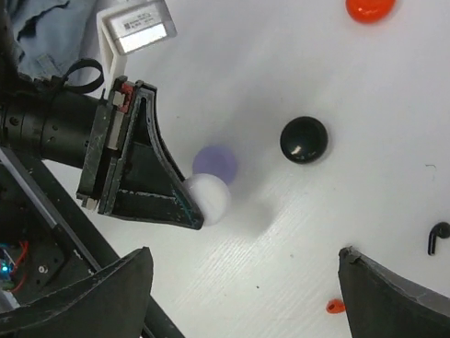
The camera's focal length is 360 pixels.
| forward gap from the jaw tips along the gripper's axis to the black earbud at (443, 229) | 0.111 meters |
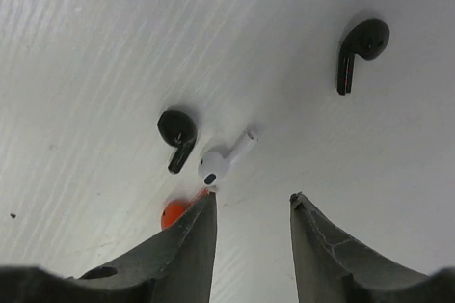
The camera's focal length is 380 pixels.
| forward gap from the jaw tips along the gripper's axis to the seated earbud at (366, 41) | 0.044 meters |
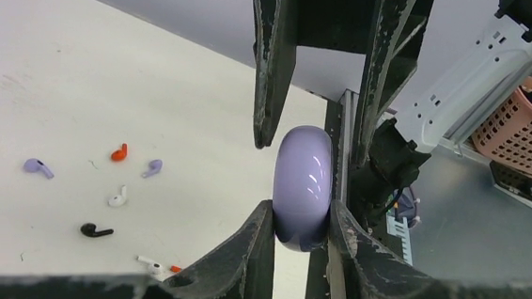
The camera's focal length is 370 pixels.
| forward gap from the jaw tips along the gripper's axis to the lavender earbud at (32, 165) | 0.184 meters |
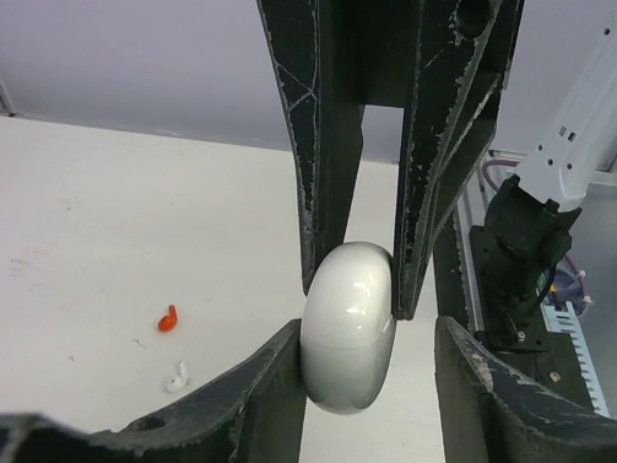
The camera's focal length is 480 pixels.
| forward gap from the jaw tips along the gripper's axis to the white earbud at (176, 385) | 0.115 meters |
